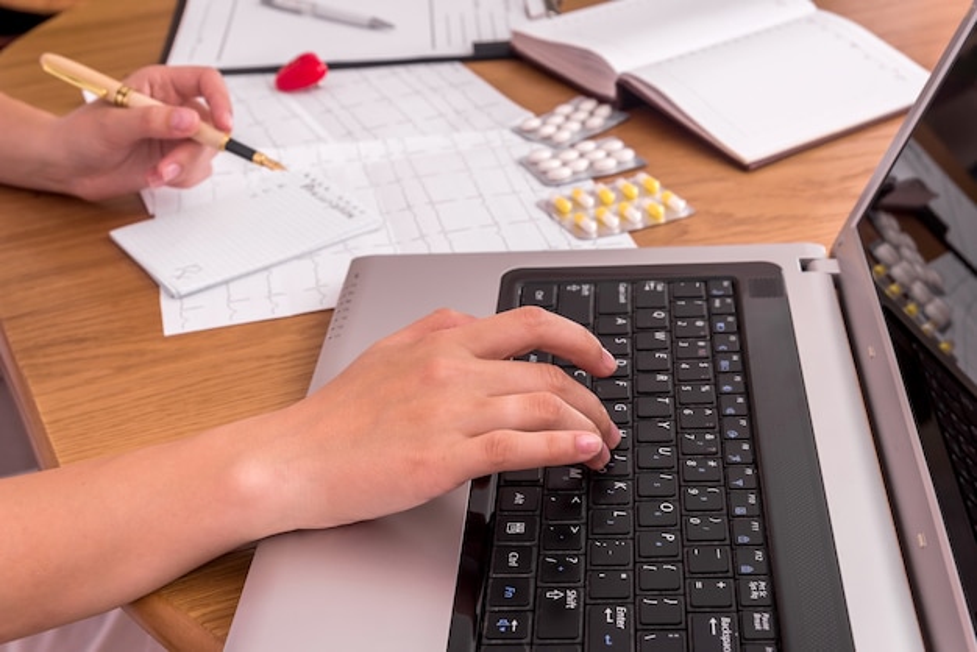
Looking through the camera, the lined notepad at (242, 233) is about 33.7 in away.
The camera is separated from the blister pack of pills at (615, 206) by 33.8 in.
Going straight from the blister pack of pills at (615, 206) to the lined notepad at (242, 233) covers 7.4 in.
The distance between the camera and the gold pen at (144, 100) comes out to 35.2 in.
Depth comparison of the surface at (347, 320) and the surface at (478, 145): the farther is the surface at (478, 145).
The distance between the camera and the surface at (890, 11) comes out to 40.5 in.
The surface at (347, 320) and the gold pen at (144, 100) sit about 7.9 in from each other.
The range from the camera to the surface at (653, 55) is 37.5 in.
